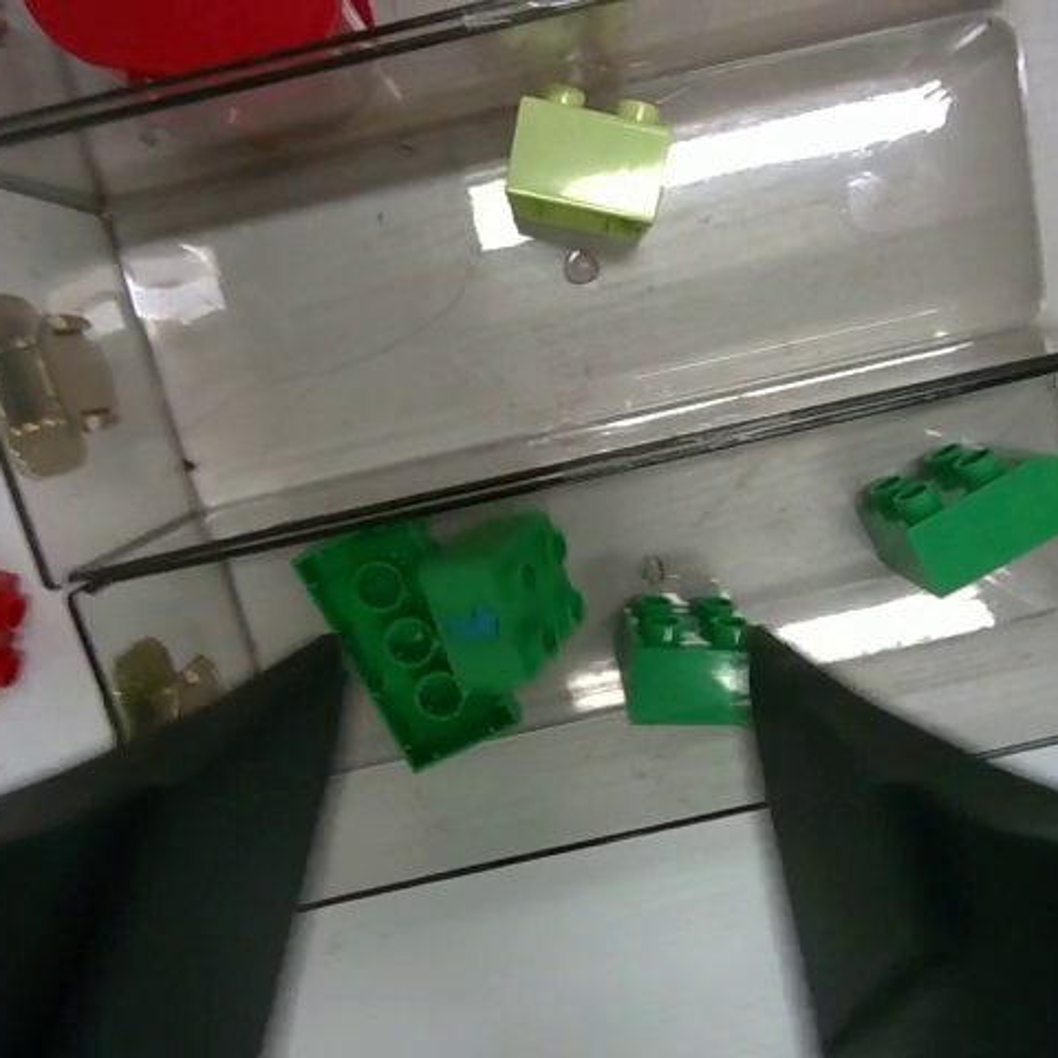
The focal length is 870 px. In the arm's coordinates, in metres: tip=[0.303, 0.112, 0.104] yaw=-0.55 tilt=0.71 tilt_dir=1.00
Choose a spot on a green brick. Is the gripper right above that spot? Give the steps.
Green brick: pixel (505, 605)
Spot straight below the gripper: (549, 577)
Offset right in the picture ≈ -0.010 m
Offset up in the picture ≈ -0.004 m
Picture right, in the arm's axes = (cos(yaw), sin(yaw)) = (cos(-0.55), sin(-0.55)) = (0.853, -0.523)
Picture up, in the arm's axes = (-sin(yaw), cos(yaw)) = (0.523, 0.853)
Move = offset right * picture right + offset up * picture up = -0.010 * (0.853, -0.523) + (-0.004) * (0.523, 0.853) = (-0.011, 0.002) m
New position = tip + move = (0.303, 0.112) + (-0.011, 0.002) = (0.292, 0.114) m
Length of the move = sqrt((-0.011)^2 + 0.002^2) = 0.011 m
Lined up (within 0.02 m)? 0.011 < 0.02, so yes
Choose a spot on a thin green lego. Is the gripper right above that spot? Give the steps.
Thin green lego: pixel (946, 527)
Spot straight below the gripper: (549, 577)
Offset right in the picture ≈ 0.089 m
Offset up in the picture ≈ 0.011 m
Picture right, in the arm's axes = (cos(yaw), sin(yaw)) = (cos(-0.55), sin(-0.55)) = (0.853, -0.523)
Picture up, in the arm's axes = (-sin(yaw), cos(yaw)) = (0.523, 0.853)
Move = offset right * picture right + offset up * picture up = 0.089 * (0.853, -0.523) + 0.011 * (0.523, 0.853) = (0.082, -0.037) m
New position = tip + move = (0.303, 0.112) + (0.082, -0.037) = (0.385, 0.075) m
Length of the move = sqrt(0.082^2 + (-0.037)^2) = 0.090 m
Lined up (within 0.02 m)? 0.090 >= 0.02, so no
